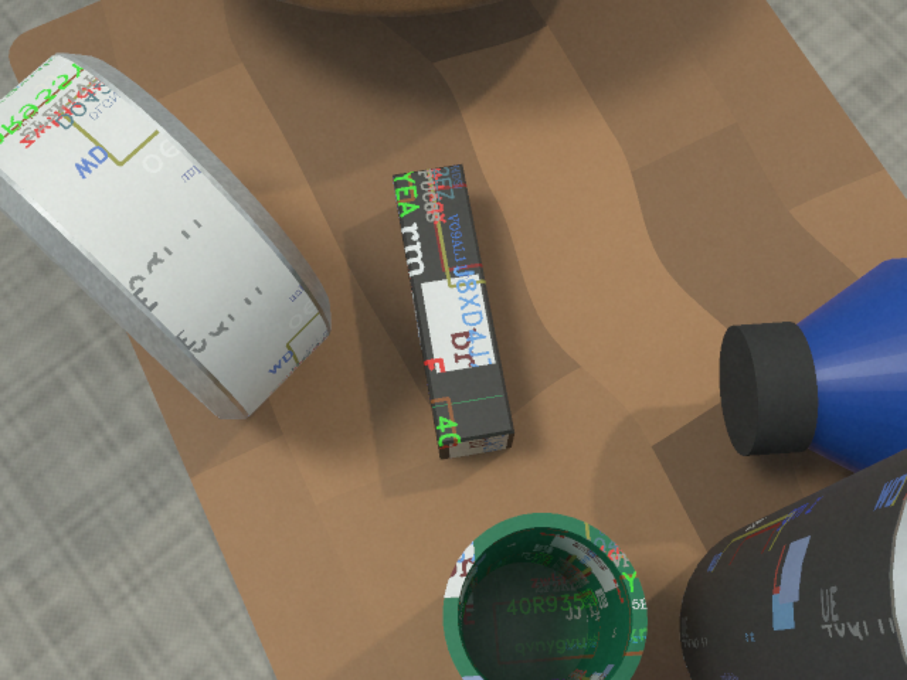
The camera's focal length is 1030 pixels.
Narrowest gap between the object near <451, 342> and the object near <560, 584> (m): 0.025 m
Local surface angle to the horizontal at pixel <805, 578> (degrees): 90 deg
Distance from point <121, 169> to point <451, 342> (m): 0.090 m
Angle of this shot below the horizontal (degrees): 73 deg
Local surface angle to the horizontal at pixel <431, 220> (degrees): 0 deg
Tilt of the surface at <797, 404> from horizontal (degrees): 29 deg
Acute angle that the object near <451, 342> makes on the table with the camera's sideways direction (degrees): 80 deg
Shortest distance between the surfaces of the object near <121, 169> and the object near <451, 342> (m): 0.023 m
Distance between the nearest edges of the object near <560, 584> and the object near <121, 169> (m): 0.057 m
